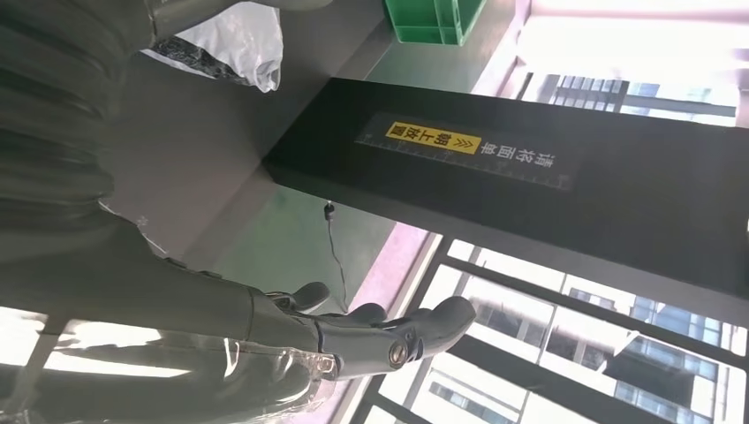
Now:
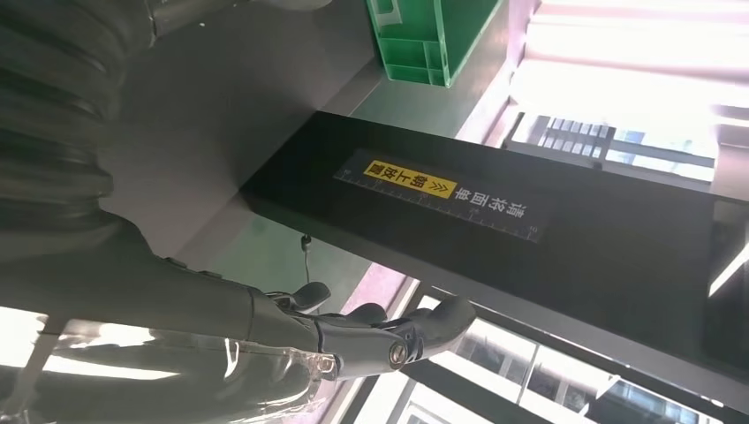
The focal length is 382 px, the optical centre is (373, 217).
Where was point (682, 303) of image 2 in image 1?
[723, 239]
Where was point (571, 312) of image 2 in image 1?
[608, 255]
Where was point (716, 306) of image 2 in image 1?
out of view
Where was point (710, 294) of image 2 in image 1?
out of view
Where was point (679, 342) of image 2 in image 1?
[721, 277]
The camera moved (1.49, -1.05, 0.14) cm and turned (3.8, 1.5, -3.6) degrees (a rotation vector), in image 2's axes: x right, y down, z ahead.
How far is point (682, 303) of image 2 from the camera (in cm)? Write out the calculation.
Same point in image 1: (723, 239)
Lens distortion: small
Corrected for the turn = (723, 239) rotated by (-3.8, -1.5, 3.6) degrees = (705, 285)
Parallax in x = 705 - 682 = 23 px
Pixels from centre = 705 - 373 = 332 px
Depth = (focal length * move right - pixels from centre * move ahead) / parallax = (382 * 1.49 - 332 * 0.14) / 23 = (569.18 - 46.48) / 23 = 522.7 / 23 = 22.7 cm
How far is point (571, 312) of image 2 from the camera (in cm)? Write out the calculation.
Same point in image 1: (608, 255)
Lens distortion: small
Corrected for the turn = (608, 255) rotated by (-3.8, -1.5, 3.6) degrees = (593, 294)
Parallax in x = 593 - 571 = 22 px
Pixels from centre = 593 - 373 = 220 px
Depth = (focal length * move right - pixels from centre * move ahead) / parallax = (382 * 1.49 - 220 * 0.14) / 22 = (569.18 - 30.8) / 22 = 538.38 / 22 = 24.5 cm
